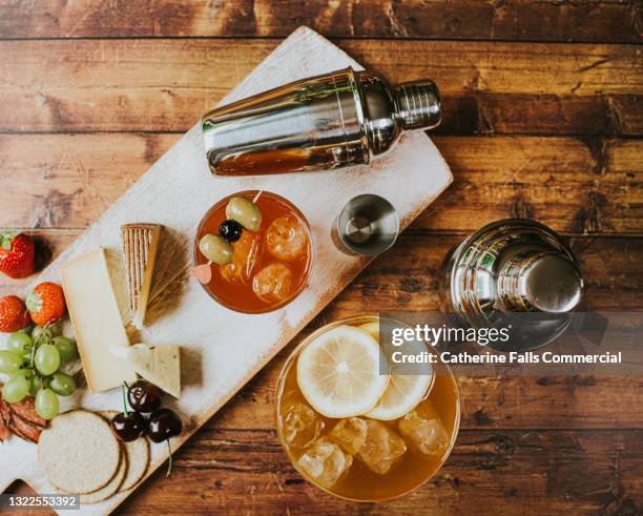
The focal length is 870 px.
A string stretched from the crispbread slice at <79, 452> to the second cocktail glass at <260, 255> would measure 0.22 m.
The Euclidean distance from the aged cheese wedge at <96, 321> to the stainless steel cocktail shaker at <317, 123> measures 0.24 m.
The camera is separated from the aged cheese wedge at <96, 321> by 0.69 m.
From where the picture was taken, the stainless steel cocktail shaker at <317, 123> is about 0.64 m away.
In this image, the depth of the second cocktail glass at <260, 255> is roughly 0.67 m.
